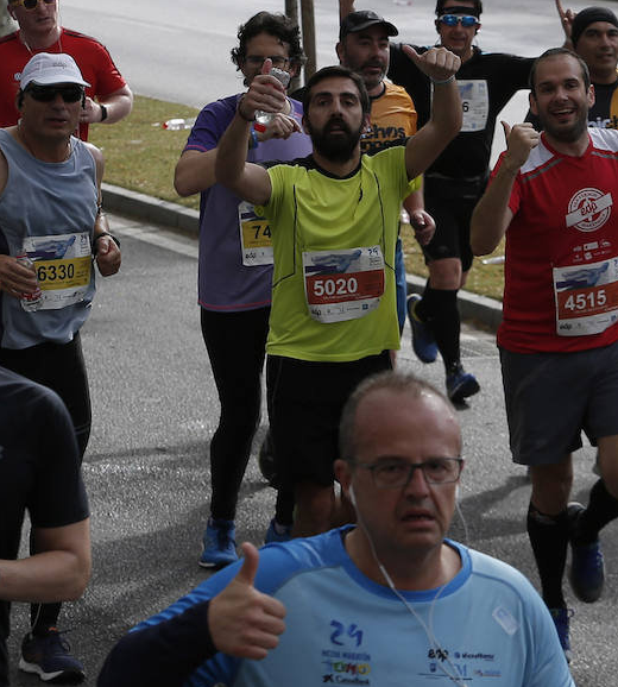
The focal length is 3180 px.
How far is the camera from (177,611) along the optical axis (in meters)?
5.58

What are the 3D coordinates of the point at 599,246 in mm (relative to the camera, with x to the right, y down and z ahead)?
(993, -331, 10870)

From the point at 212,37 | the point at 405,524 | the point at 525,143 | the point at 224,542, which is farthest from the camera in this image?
the point at 212,37

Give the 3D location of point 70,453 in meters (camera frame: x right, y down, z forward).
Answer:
(-0.50, 0.23, 6.69)

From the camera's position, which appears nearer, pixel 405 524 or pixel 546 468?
pixel 405 524

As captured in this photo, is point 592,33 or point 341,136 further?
point 592,33

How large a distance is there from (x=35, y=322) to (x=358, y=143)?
1.27 m

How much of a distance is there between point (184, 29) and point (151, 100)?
845 centimetres

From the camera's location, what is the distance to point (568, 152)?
35.5 ft

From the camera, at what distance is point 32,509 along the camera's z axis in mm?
6698

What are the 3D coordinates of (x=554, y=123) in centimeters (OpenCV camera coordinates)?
(83, -74, 1071)

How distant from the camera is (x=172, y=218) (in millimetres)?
21780

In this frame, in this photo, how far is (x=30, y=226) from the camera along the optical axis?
10.4m

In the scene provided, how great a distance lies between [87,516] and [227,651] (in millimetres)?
1477

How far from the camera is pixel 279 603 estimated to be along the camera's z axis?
17.8ft

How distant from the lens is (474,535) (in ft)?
41.1

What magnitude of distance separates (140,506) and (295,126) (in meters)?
2.33

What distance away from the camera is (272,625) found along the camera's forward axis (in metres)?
5.35

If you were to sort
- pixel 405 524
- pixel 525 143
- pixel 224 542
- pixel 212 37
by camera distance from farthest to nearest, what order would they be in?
pixel 212 37
pixel 224 542
pixel 525 143
pixel 405 524

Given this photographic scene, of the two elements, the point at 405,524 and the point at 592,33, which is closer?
the point at 405,524

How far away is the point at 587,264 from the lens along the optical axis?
10.8m

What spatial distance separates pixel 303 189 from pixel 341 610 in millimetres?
5282

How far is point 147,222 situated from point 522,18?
661 inches
